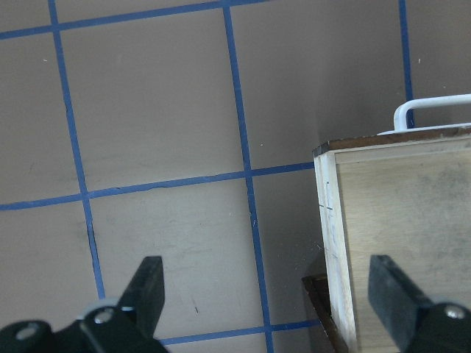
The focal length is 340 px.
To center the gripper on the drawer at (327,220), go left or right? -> right
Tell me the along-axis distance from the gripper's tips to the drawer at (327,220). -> about 20.0 centimetres
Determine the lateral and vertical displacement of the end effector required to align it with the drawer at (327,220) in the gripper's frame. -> right: 7.4 centimetres, then down: 5.0 centimetres
